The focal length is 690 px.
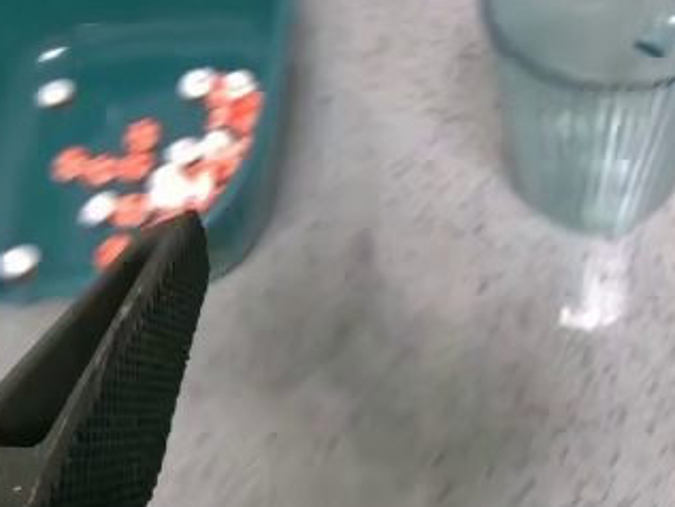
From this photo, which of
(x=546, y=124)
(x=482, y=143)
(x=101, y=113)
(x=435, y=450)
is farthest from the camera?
(x=101, y=113)

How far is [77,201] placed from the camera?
13.85 inches

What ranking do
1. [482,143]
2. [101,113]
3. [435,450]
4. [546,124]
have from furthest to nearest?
[101,113], [482,143], [435,450], [546,124]

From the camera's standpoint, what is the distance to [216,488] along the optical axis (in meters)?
0.277

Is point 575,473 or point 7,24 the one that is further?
point 7,24

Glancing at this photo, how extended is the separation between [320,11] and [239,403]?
0.209 meters

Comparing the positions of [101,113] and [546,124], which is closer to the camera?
[546,124]

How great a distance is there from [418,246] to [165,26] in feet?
0.623

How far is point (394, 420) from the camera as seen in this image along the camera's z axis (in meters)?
0.269

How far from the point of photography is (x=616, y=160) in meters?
0.219

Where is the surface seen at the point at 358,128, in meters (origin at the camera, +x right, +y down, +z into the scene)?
(0.011, -0.059, 0.331)

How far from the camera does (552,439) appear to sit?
9.84 inches

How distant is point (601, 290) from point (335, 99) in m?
0.159

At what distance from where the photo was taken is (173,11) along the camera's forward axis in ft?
1.225

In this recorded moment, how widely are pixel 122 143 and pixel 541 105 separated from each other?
0.758ft

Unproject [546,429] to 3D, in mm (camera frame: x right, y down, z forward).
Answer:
(79, 66, 252)

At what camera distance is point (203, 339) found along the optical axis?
1.006 ft

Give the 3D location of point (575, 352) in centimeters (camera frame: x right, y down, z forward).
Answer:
(9.3, 3.9, 26.1)

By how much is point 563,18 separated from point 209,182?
0.175 metres

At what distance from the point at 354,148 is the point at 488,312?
0.104 metres

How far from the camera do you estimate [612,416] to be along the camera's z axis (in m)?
0.247

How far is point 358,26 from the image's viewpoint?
14.09 inches

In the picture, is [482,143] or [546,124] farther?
[482,143]
